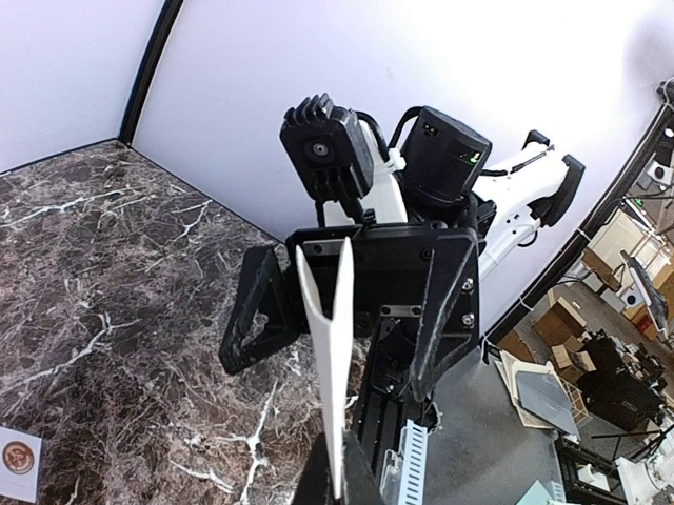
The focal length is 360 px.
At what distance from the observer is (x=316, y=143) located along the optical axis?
17.4 cm

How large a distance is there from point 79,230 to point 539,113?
0.82m

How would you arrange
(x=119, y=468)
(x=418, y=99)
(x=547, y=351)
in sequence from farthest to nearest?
(x=547, y=351) > (x=418, y=99) > (x=119, y=468)

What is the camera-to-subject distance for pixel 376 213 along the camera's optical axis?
0.22 metres

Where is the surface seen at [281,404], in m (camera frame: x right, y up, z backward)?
(-0.058, -0.190, -0.428)

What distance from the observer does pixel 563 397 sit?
28.85 inches

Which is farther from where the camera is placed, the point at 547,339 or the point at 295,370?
the point at 547,339

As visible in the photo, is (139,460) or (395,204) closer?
(395,204)

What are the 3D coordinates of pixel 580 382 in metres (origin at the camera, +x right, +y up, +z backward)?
(2.395, -1.216, -2.698)

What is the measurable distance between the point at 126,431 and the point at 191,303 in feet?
0.71

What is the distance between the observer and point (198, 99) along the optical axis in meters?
0.72

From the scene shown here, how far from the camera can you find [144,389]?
1.140 feet

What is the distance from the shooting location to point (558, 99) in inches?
21.48

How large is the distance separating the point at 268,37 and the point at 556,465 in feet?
3.50

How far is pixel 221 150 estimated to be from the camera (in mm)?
763

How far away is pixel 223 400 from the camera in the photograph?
0.39 meters

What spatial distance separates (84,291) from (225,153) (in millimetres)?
466

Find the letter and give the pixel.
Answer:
[332, 358]
